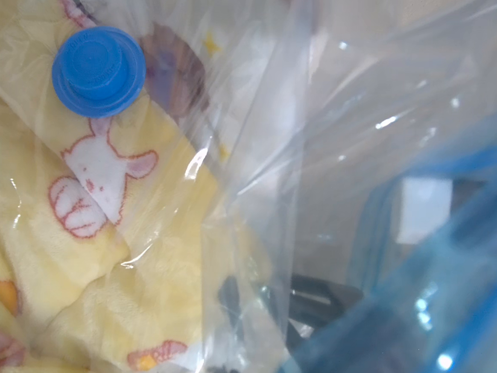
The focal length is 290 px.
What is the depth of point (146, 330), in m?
0.184
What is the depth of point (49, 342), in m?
0.183
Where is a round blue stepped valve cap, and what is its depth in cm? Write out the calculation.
Position in the image: (98, 72)
Edges: (51, 72), (145, 72)
Size in the image = 145 − 51 = 94 px
Real size ≈ 4.8 cm
Depth = focal length × real size ÷ size in the image = 290 × 4.8 ÷ 94 = 14.8 cm
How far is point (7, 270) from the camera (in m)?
0.170
